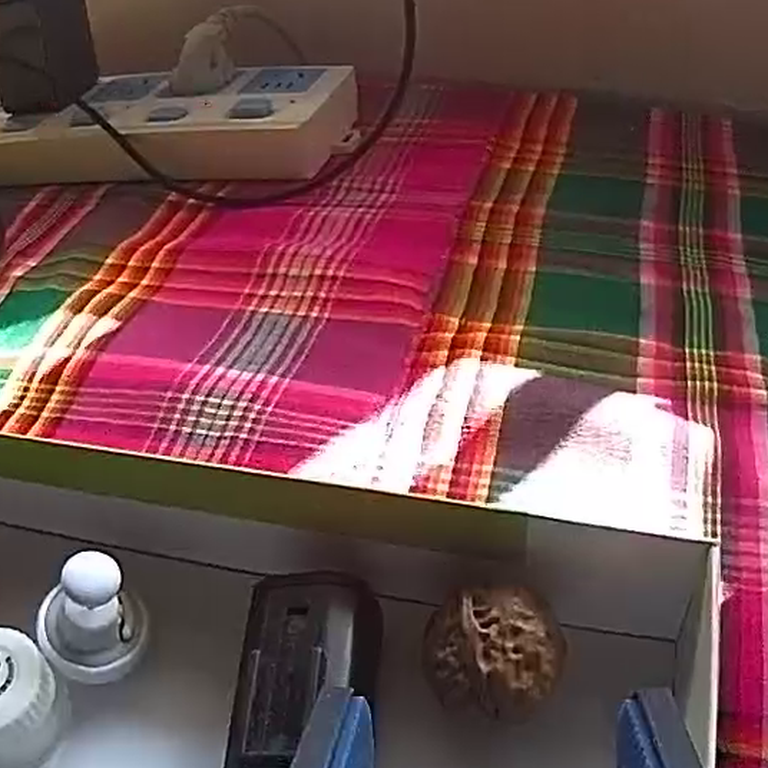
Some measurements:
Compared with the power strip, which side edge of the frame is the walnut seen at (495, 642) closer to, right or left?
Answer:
right
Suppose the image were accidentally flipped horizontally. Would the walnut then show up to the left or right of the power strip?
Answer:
left
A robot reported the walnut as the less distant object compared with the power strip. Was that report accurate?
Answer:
yes
